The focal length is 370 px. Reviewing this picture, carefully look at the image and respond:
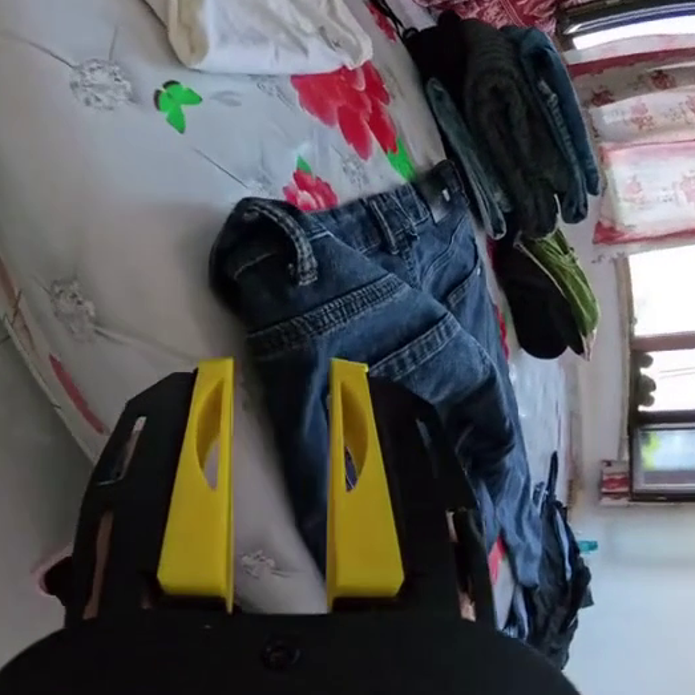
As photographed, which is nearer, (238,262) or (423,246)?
(238,262)

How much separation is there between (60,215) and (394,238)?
0.949 feet

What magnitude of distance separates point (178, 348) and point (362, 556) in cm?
15.5

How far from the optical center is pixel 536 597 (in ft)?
2.94

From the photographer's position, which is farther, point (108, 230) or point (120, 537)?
point (108, 230)

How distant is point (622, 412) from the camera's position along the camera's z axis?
2.13 metres

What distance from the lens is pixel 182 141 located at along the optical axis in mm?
192

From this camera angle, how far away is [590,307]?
2.553 feet

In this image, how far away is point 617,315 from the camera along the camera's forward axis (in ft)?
6.33

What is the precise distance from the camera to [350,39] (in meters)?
0.33

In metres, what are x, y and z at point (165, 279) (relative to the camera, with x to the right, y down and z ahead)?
(-0.095, -0.037, 0.180)

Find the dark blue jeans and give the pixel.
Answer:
[371,318]

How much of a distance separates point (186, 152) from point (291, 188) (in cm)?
9.3

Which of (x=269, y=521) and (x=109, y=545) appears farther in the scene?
(x=269, y=521)

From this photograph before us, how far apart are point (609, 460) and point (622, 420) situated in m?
0.34

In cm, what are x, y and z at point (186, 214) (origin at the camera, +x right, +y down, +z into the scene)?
(-8.9, -7.7, 19.2)

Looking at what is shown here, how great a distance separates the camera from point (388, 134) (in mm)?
421

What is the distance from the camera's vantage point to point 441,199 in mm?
476

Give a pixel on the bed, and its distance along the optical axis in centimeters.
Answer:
[45,153], 13.3 centimeters
